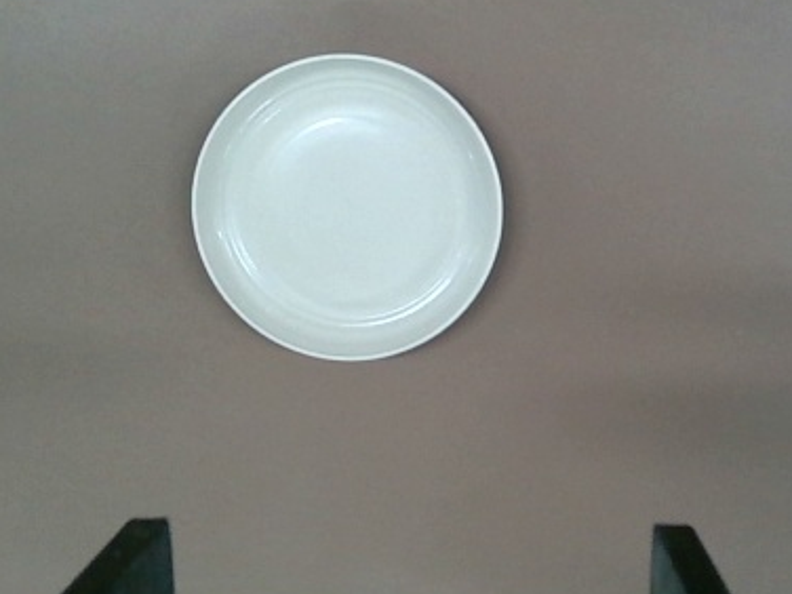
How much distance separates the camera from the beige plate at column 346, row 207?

54.1 cm

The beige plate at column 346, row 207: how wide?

20.0 cm

